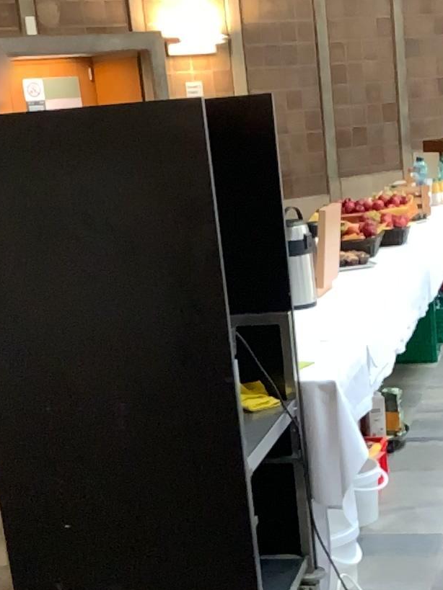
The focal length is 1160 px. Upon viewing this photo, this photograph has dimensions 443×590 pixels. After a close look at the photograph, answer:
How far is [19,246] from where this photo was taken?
268cm

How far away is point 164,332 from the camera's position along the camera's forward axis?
8.60 feet

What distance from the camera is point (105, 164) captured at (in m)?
2.58

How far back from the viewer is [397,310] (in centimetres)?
424

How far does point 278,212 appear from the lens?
121 inches

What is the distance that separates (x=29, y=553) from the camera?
9.31 feet

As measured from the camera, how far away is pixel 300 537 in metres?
3.29

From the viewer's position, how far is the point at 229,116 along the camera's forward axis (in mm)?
2619

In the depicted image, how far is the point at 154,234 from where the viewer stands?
2.59 metres
